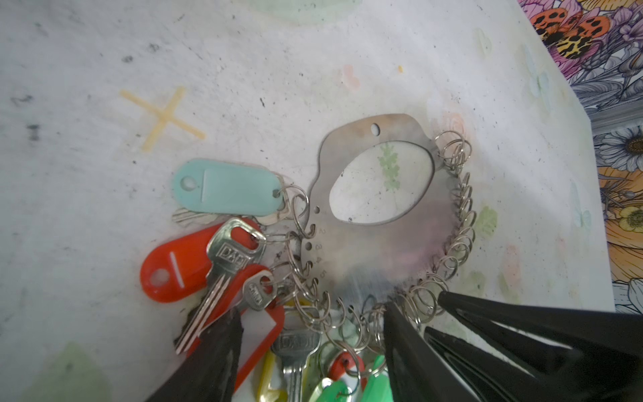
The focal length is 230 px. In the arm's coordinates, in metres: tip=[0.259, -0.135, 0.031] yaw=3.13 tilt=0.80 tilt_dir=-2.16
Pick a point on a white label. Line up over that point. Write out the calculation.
White label: at (257, 333)
Spot straight below the gripper: (290, 310)
Gap right in the picture ≈ -0.017 m
Gap up in the picture ≈ -0.005 m
Picture right, in the arm's axes = (cos(yaw), sin(yaw)) = (cos(3.13), sin(3.13)) = (-1.000, 0.012)
Picture up, in the arm's axes = (-sin(yaw), cos(yaw)) = (-0.012, -1.000)
Move = gap right · picture right + gap up · picture up = -0.017 · (-1.000, 0.012) + (-0.005) · (-0.012, -1.000) = (0.017, 0.005) m
Target = tip + move = (0.259, -0.135) + (0.017, 0.005) = (0.276, -0.130) m
Distance to move = √(0.017² + 0.005²) = 0.018 m
Lined up already (within 0.02 m)? 0.018 < 0.02, so yes
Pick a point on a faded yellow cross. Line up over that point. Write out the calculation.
Faded yellow cross: at (163, 118)
Spot straight below the gripper: (290, 310)
Gap right in the picture ≈ -0.061 m
Gap up in the picture ≈ 0.081 m
Picture right, in the arm's axes = (cos(yaw), sin(yaw)) = (cos(3.13), sin(3.13)) = (-1.000, 0.012)
Picture up, in the arm's axes = (-sin(yaw), cos(yaw)) = (-0.012, -1.000)
Move = gap right · picture right + gap up · picture up = -0.061 · (-1.000, 0.012) + 0.081 · (-0.012, -1.000) = (0.060, -0.082) m
Target = tip + move = (0.259, -0.135) + (0.060, -0.082) = (0.319, -0.217) m
Distance to move = √(0.060² + (-0.082)²) = 0.102 m
Lined up already (within 0.02 m)? 0.102 ≥ 0.02, so no
